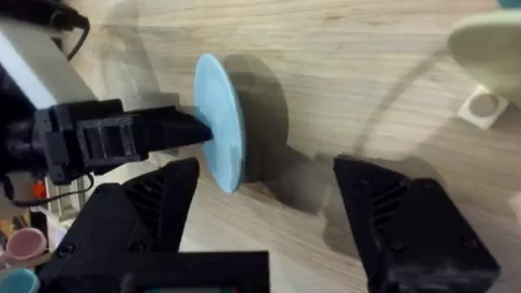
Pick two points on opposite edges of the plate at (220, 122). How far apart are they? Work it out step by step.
True span: about 10.9 cm
Edges: (204, 54), (236, 189)
Span in the image = sqrt((236 - 204)^2 + (189 - 54)^2) = 139 px
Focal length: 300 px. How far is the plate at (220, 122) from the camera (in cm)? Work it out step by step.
Distance from the camera = focal length * true span / span in the image = 300 * 10.9 / 139 = 23.5 cm
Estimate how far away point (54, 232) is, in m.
0.634
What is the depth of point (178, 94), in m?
0.319
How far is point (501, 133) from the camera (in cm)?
15.5
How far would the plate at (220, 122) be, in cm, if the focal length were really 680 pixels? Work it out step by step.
Distance from the camera = focal length * true span / span in the image = 680 * 10.9 / 139 = 53.3 cm
